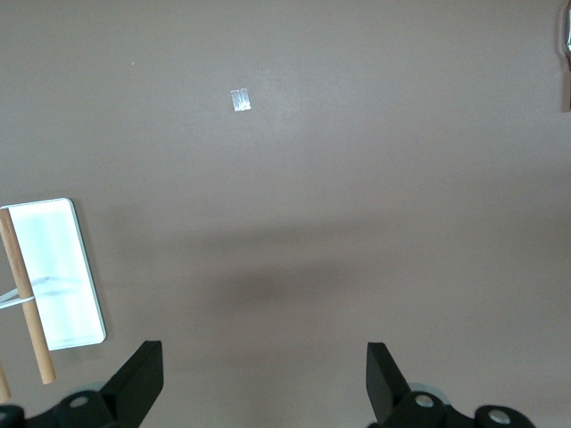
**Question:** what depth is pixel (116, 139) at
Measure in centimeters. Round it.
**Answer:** 52 cm

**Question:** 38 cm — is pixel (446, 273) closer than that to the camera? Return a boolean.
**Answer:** False

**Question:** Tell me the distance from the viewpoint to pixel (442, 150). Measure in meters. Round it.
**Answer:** 0.54 m

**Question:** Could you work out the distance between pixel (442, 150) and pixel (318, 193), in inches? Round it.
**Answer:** 8 in

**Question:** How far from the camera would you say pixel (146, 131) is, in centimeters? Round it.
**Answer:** 52 cm

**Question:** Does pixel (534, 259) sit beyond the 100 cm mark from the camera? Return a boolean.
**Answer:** False

